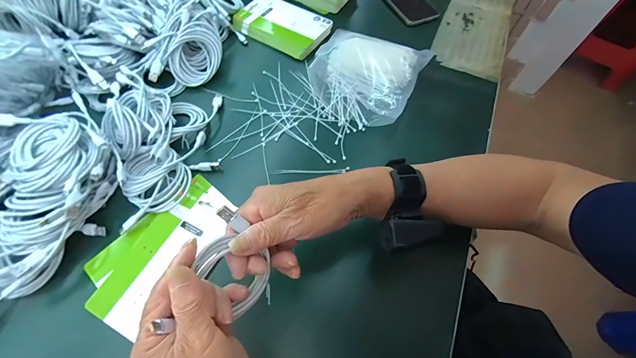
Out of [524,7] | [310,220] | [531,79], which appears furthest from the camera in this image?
[531,79]

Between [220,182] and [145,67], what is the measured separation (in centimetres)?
24.6

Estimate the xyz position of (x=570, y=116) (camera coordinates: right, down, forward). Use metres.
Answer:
(1.168, -0.291, 1.328)

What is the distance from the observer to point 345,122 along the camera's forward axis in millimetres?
458

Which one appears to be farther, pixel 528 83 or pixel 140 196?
pixel 528 83

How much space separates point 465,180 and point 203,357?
28.7cm

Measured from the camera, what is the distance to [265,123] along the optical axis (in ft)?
1.526

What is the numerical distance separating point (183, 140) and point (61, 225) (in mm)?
176

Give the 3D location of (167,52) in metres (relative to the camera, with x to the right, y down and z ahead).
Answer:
(-0.247, -0.208, 0.471)

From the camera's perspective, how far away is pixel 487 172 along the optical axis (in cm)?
30.3

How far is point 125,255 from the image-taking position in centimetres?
36.4

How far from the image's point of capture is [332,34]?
0.555m

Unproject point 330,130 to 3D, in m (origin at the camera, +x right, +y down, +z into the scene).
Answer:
(0.019, -0.077, 0.455)

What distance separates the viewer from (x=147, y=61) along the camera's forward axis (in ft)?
1.588

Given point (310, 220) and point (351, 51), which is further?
point (351, 51)

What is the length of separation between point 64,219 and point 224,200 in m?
0.181

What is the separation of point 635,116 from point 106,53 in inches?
70.01

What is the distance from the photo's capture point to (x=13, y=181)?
1.133ft

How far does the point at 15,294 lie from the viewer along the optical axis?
332 millimetres

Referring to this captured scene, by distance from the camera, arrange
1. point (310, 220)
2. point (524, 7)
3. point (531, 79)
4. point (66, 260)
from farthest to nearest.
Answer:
point (531, 79) > point (524, 7) > point (66, 260) > point (310, 220)

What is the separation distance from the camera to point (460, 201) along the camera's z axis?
30.6cm

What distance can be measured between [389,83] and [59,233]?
1.642 ft

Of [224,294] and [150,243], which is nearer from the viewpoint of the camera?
[224,294]
